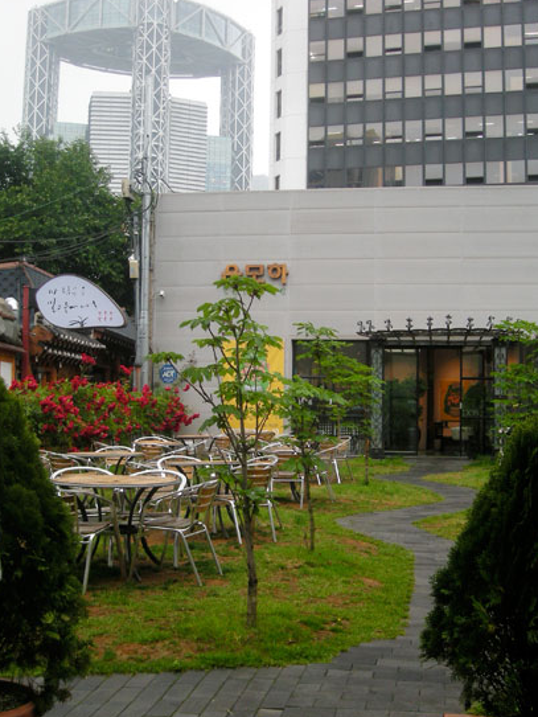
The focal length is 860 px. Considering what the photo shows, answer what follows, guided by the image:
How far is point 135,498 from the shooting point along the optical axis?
279 inches

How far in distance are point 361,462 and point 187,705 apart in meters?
17.0

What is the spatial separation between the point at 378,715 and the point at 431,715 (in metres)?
0.26

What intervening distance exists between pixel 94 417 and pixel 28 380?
1.53m

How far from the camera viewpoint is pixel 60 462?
9.47 metres

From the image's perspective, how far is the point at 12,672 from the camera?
2892mm

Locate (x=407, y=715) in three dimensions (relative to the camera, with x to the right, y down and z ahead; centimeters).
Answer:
(66, 170, 406)

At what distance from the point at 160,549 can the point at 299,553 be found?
1.52 m

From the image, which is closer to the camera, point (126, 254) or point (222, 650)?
point (222, 650)

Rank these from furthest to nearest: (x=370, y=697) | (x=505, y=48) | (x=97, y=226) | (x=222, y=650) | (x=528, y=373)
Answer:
(x=505, y=48) → (x=97, y=226) → (x=528, y=373) → (x=222, y=650) → (x=370, y=697)

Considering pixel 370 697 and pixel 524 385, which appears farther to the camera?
pixel 524 385

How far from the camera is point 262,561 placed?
7.90 metres

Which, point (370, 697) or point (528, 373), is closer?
point (370, 697)

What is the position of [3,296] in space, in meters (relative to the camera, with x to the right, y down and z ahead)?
(-6.88, -1.59, 22.31)

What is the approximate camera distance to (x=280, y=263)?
25.7 m

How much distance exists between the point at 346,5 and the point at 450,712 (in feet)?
174

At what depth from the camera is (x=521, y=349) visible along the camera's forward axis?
22857 mm

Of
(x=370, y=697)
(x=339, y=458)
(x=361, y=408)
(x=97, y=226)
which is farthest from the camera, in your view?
(x=97, y=226)

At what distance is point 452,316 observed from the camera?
24.6 metres

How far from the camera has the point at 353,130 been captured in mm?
52199

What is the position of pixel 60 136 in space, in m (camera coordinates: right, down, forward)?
(-9.64, -10.21, 39.98)

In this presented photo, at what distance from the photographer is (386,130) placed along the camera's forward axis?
170ft

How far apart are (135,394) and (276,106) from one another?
4026 cm
